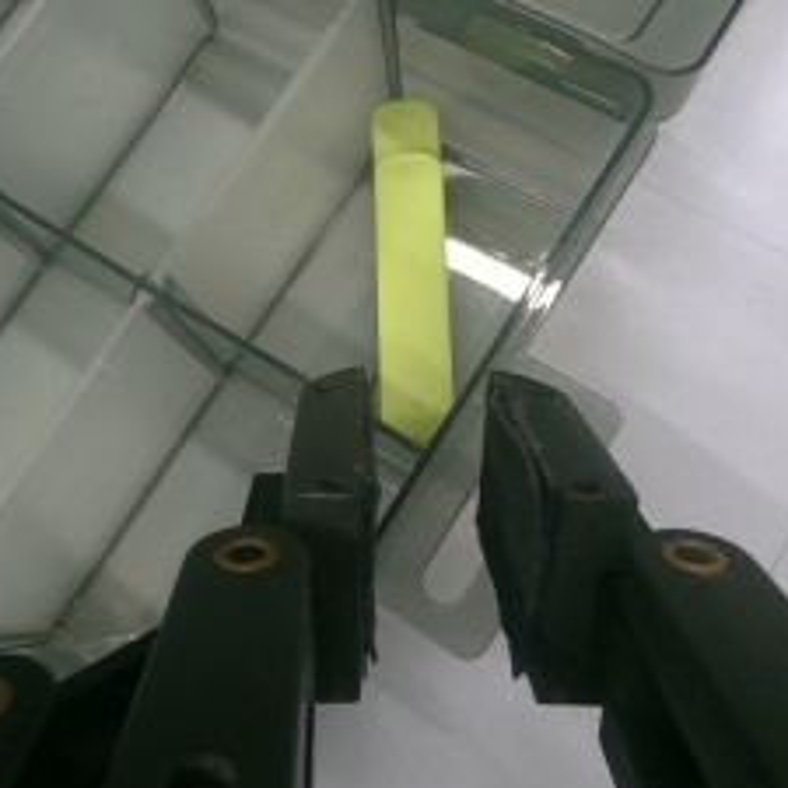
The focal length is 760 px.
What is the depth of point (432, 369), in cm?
13.6
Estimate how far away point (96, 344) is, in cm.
15.8
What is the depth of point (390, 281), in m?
0.140
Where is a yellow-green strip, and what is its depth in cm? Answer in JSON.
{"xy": [415, 285], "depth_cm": 13.9}
